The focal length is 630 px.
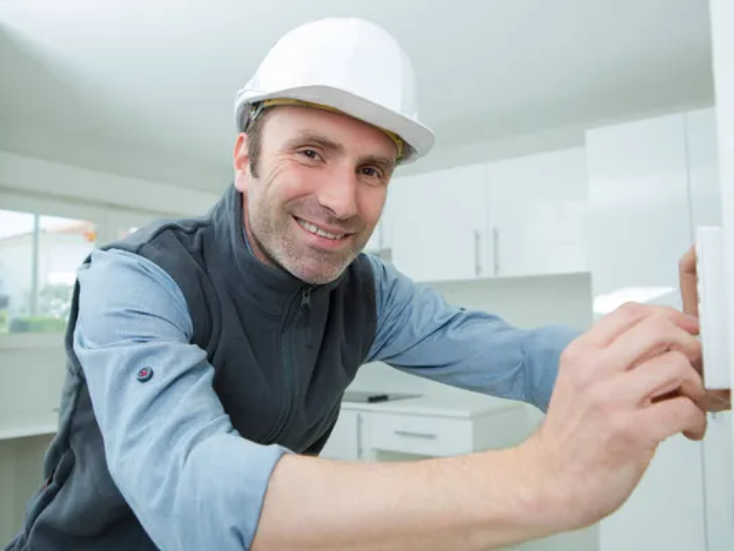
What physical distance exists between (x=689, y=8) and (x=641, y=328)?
223 cm

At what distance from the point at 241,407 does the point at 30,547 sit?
448 millimetres

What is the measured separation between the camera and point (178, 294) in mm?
992

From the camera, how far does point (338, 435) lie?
379 centimetres

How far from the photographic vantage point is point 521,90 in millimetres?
3156

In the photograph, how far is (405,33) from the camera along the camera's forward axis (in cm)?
253

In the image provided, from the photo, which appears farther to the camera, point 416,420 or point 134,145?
point 134,145

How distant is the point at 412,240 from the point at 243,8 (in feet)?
6.39

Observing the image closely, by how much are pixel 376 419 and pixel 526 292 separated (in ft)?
3.96

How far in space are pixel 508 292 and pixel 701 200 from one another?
4.48 ft

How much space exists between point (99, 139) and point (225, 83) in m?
1.36

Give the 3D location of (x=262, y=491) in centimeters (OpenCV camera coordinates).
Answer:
(-10, 21, 61)

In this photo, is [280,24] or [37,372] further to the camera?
[37,372]

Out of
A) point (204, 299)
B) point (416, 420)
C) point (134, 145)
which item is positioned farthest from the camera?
point (134, 145)

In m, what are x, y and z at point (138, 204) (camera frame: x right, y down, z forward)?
(-1.60, -0.50, 4.40)

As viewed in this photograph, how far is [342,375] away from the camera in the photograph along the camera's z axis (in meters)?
1.29

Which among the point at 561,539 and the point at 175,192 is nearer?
the point at 561,539

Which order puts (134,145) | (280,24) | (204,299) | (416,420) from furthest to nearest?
(134,145) > (416,420) > (280,24) > (204,299)

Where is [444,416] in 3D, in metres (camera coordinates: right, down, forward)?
(0.41, 0.75, 3.35)

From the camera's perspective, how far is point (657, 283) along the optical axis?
289 centimetres

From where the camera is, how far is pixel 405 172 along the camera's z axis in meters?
4.69

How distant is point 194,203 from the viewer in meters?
4.83

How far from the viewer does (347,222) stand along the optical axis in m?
1.06
